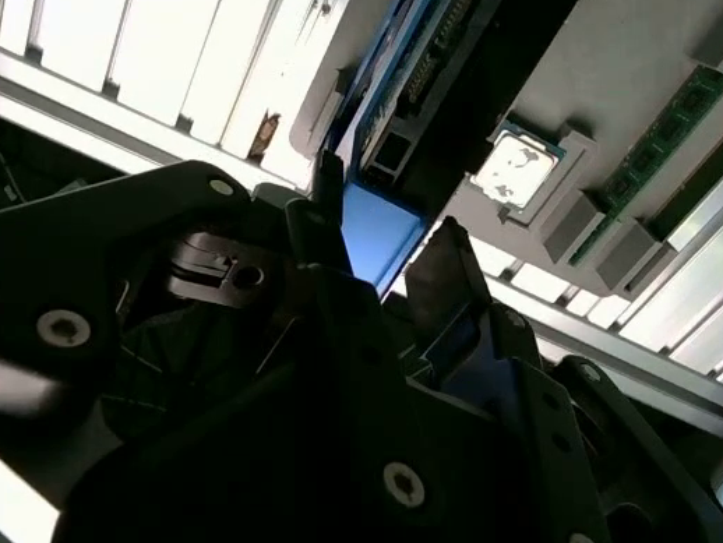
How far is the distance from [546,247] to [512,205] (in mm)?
35

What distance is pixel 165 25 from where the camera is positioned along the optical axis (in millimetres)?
255

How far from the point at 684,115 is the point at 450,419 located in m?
0.228

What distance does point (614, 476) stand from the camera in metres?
0.102

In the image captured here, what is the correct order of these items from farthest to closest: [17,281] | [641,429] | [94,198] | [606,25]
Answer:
[606,25] → [641,429] → [94,198] → [17,281]

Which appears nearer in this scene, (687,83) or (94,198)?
(94,198)

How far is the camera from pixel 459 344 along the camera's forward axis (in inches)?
4.97

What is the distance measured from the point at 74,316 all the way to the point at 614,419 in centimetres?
9.8

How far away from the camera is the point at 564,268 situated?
12.38 inches

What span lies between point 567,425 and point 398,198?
0.203 feet

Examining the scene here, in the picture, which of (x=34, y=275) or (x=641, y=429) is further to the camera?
(x=641, y=429)

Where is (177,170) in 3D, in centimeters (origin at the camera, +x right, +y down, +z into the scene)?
(-3.6, -2.0, 10.5)

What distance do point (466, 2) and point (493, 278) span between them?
23.2cm

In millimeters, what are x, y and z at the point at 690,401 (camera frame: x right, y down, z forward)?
(221, 87, 380)

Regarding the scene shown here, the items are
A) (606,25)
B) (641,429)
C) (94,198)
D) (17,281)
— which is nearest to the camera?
(17,281)

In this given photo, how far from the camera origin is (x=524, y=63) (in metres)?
0.114

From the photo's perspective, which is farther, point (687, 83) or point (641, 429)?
point (687, 83)

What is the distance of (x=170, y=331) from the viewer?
1.359m

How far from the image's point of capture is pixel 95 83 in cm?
26.9

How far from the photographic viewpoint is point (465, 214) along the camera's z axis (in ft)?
0.971

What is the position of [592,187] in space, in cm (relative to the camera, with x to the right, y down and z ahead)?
(11.9, -4.4, 28.9)

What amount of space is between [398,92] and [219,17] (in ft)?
0.561

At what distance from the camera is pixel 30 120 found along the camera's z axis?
0.910 feet
